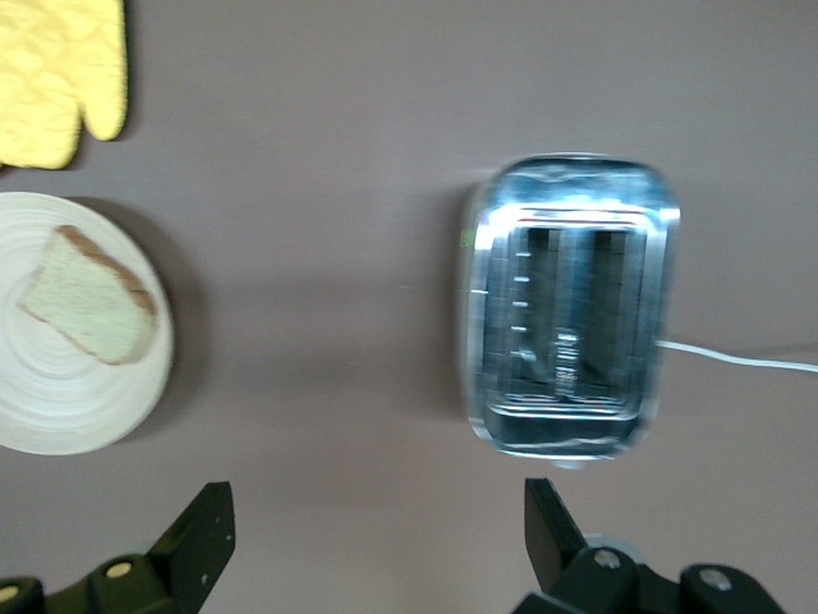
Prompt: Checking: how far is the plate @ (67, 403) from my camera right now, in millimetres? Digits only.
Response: 592

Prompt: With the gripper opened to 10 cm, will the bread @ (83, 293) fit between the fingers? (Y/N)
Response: N

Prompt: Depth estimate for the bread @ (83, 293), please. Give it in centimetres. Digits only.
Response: 55.2

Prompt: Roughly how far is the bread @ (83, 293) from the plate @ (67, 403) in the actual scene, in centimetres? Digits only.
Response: 14.6

